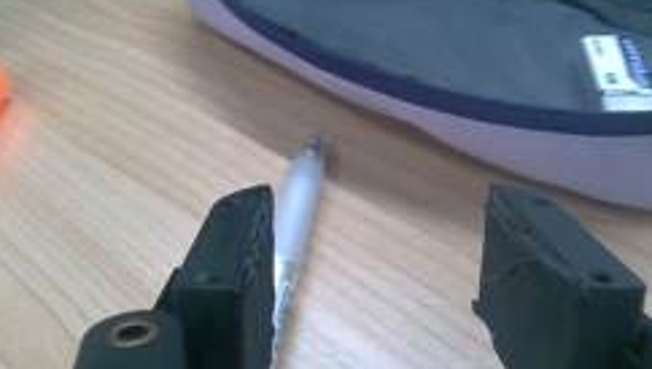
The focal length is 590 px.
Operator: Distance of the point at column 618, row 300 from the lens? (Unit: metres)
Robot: 0.067m
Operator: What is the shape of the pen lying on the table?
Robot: The pen is long and slender, with a narrow tip.
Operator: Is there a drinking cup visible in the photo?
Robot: No, there is none.
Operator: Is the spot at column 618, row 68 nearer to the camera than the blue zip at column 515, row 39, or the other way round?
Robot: the spot at column 618, row 68
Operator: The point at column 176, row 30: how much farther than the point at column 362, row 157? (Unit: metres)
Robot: 0.064m
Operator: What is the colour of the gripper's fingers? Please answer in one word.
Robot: Black
